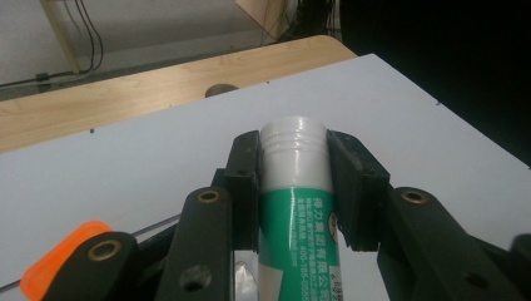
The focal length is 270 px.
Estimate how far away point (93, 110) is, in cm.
30.3
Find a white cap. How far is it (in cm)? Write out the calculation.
Location: (296, 161)
Opposite edges: (263, 154), (327, 154)
Size in the image = 327 − 263 = 64 px
True size ≈ 2.3 cm
Distance from the camera = focal length × true size ÷ size in the image = 270 × 2.3 ÷ 64 = 9.7 cm
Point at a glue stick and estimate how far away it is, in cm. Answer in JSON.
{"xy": [299, 271], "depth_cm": 7.5}
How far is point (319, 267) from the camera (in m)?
0.076
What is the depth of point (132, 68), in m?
1.394
